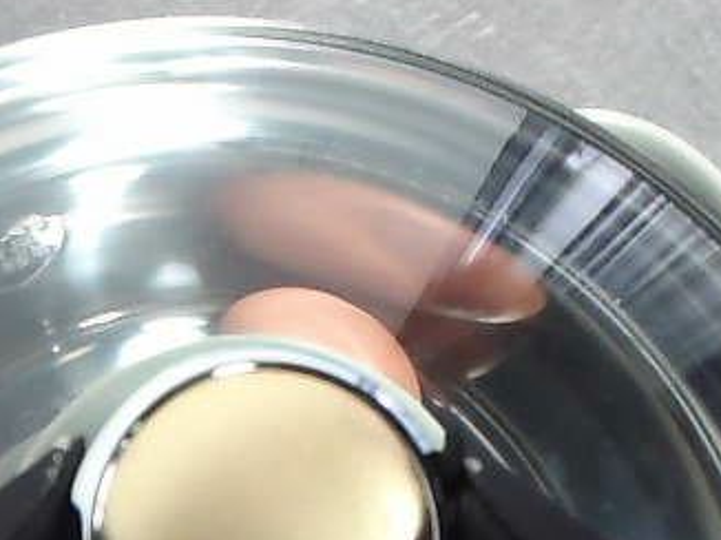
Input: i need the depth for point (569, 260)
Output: 198 mm
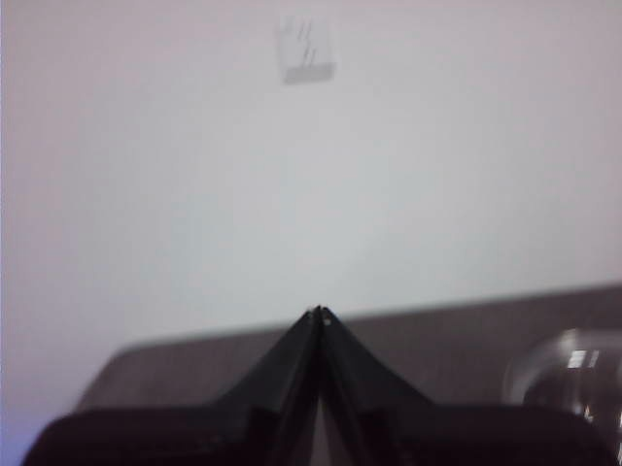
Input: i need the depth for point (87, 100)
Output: 702 mm
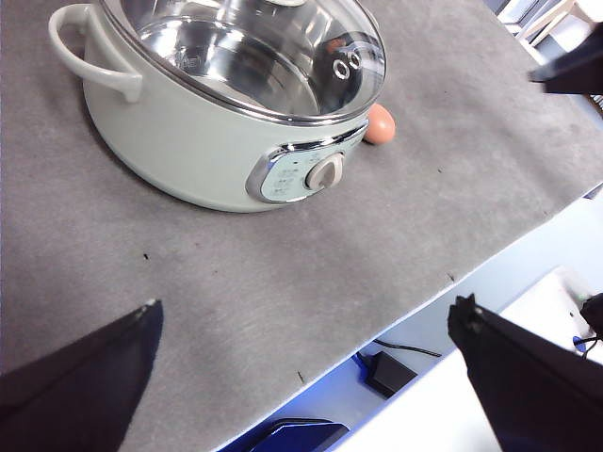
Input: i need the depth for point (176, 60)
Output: 432 mm
